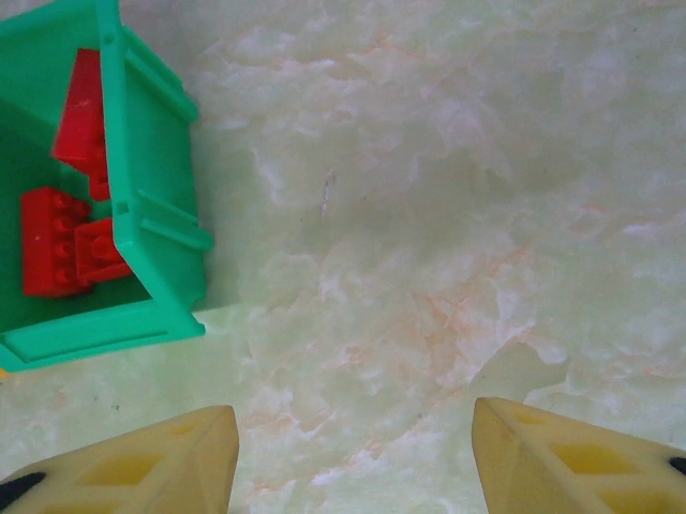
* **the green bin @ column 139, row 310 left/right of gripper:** left
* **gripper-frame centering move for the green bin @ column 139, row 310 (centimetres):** 10.6 left, 4.0 down
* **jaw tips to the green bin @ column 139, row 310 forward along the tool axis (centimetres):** 11.0
